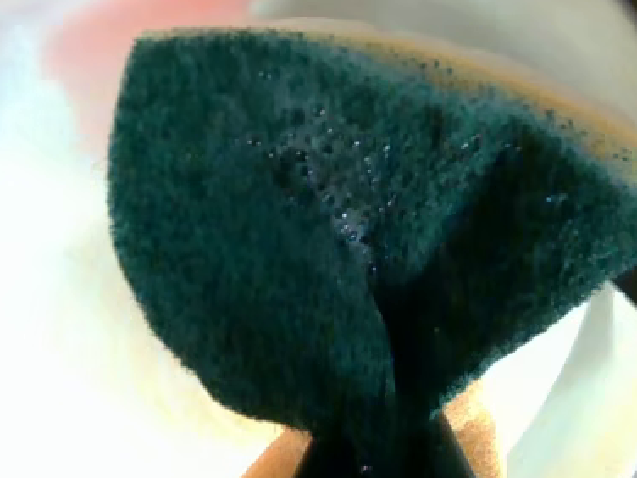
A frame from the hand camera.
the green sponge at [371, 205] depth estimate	2.9 inches
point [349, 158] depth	2.9 inches
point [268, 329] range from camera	3.0 inches
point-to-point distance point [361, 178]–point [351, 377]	1.0 inches
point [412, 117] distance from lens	2.8 inches
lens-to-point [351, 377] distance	2.9 inches
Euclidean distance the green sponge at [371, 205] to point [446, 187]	0.4 inches
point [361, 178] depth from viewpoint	2.9 inches
